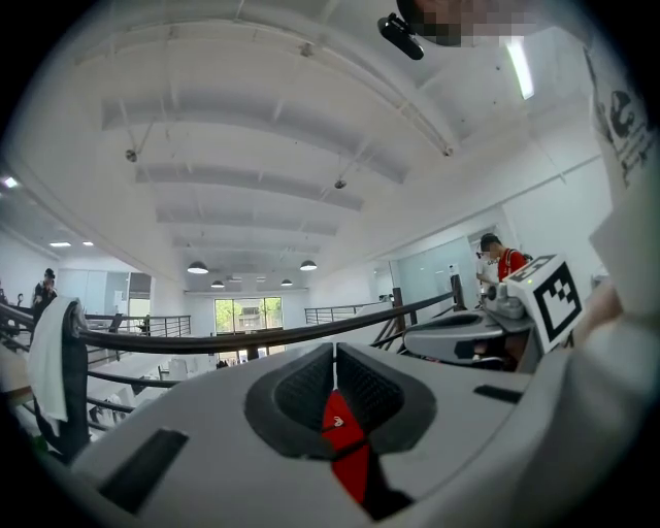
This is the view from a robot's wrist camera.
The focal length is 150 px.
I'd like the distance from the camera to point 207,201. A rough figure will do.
3.35 metres or so.
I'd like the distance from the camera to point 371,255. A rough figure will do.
4.46 metres or so.
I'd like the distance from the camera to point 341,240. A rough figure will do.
5.72 metres or so.
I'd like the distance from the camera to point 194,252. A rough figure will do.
5.02 metres or so.
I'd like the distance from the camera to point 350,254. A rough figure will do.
5.38 metres or so.
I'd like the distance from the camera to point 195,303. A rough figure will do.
6.11 metres or so.
